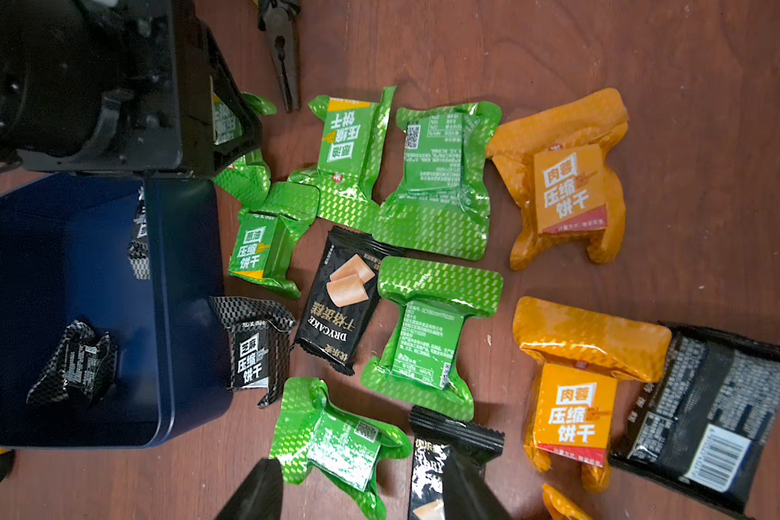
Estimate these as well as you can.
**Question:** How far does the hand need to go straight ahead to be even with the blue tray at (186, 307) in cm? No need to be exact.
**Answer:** 13

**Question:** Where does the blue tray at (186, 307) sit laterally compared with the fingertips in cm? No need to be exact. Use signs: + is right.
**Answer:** -12

